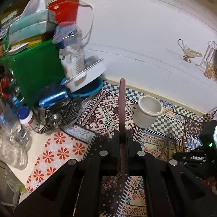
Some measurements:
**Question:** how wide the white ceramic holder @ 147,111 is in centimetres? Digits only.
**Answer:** 8.0

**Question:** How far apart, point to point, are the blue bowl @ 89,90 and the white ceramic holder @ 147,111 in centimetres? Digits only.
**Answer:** 24.2

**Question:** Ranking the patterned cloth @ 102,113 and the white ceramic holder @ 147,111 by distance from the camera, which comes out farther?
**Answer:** patterned cloth

